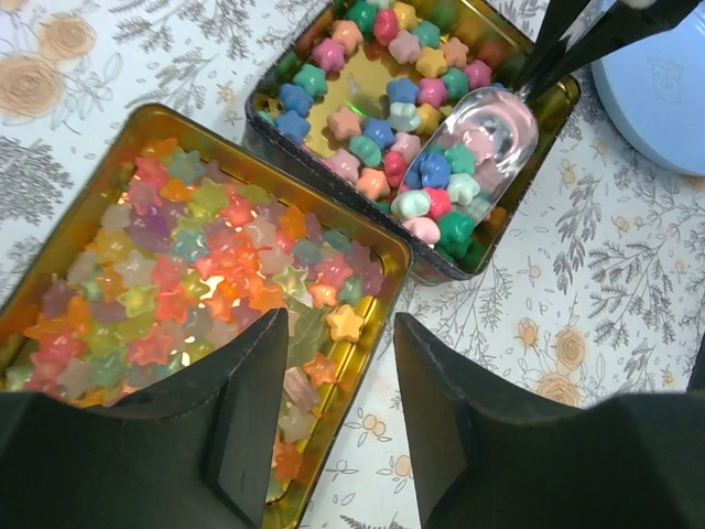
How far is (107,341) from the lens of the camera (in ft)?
0.768

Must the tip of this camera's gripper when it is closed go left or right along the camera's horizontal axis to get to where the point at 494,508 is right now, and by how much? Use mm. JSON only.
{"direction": "right", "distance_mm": 22}

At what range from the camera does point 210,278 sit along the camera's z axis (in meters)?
0.254

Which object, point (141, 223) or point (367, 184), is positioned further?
point (367, 184)

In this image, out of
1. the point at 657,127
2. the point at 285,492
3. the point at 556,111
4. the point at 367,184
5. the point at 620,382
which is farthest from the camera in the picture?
the point at 657,127

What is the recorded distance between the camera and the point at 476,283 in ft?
1.033

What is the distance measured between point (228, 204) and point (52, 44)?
14.8 centimetres

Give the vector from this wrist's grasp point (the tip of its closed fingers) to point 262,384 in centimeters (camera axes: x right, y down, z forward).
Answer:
(-1.8, 1.0, -4.5)

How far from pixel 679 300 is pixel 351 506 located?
1.051ft

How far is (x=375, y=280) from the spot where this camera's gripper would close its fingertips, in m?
0.134

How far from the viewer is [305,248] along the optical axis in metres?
0.272

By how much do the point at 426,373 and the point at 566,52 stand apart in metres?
0.247

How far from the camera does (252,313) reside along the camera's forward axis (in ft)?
0.845

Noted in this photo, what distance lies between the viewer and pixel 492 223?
11.05 inches

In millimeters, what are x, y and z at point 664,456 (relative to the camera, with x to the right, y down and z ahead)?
(23, 13, 31)

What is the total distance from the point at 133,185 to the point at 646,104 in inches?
16.70

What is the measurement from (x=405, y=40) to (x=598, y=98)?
0.191m

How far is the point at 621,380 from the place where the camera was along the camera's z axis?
0.336 metres

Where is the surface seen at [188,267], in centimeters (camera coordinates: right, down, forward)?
(-9.0, -0.1, 25.1)

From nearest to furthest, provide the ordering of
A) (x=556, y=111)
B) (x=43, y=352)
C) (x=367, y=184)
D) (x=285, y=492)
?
(x=43, y=352)
(x=285, y=492)
(x=367, y=184)
(x=556, y=111)

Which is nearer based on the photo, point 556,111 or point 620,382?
point 556,111

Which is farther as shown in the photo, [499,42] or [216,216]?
[499,42]

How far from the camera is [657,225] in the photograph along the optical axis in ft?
1.212

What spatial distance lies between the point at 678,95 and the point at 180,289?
45.9 centimetres

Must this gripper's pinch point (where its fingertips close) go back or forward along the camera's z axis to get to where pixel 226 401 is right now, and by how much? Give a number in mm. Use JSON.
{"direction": "back", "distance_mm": 75}

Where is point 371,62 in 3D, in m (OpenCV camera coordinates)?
(0.020, -0.149, 0.310)

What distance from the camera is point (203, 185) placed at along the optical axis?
0.259m
